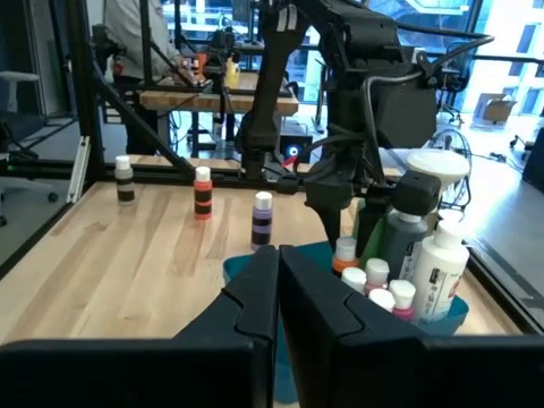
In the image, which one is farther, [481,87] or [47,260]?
[481,87]

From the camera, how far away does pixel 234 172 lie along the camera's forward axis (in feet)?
2.880

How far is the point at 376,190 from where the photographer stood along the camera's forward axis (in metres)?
0.423

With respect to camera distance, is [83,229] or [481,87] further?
[481,87]

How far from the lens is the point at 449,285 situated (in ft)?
1.346

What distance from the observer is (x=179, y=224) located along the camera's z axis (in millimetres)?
682

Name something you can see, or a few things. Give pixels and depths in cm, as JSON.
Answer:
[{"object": "office chair", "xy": [3, 170], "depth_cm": 80.8}]

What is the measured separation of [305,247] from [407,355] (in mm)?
497

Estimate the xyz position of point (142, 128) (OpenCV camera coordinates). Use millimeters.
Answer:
(-277, -161, 769)

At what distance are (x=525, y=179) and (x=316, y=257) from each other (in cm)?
340.7

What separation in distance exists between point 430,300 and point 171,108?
1.550m

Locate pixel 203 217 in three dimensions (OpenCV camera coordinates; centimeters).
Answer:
(-13.3, 2.5, 70.5)

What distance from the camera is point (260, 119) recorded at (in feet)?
2.476

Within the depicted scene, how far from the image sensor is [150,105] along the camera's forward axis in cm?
170.8

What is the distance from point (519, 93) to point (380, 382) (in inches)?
211.12

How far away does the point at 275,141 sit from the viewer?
799 mm

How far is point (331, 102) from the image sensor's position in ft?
1.357

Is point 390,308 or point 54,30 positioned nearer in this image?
point 390,308
